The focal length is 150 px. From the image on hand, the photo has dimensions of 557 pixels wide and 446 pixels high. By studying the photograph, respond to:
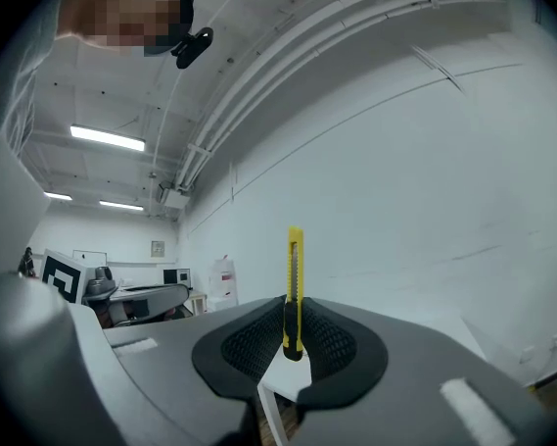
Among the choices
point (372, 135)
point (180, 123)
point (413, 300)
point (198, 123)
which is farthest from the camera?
point (180, 123)

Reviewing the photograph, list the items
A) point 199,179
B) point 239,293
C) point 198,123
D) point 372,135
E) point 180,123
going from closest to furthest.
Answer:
point 372,135, point 239,293, point 198,123, point 180,123, point 199,179

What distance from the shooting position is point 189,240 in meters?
3.50

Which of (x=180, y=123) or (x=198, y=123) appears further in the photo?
(x=180, y=123)

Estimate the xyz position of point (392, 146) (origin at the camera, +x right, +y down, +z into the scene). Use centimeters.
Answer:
(69.7, -48.3, 70.3)

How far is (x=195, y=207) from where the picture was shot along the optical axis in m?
3.35

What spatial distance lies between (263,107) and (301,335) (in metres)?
2.48

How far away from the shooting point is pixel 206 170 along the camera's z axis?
3154 millimetres

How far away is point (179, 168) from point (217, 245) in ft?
6.18

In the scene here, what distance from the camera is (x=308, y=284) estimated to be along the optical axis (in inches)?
39.26

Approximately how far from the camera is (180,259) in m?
4.21

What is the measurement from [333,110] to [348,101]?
0.15m

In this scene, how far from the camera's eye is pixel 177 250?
15.153 feet

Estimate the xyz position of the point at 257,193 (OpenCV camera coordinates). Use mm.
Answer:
(-226, -320, 1583)

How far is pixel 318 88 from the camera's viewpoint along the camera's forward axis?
1177mm

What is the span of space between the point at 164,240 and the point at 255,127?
4.90 metres

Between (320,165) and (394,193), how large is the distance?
0.58 m

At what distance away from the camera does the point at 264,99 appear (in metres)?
1.85

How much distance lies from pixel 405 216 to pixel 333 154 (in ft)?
2.17

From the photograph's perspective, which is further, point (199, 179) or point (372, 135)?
point (199, 179)

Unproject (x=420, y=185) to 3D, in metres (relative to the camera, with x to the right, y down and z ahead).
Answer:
(0.767, -0.208, 0.583)

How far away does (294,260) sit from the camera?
108 mm

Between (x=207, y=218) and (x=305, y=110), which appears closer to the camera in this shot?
(x=305, y=110)
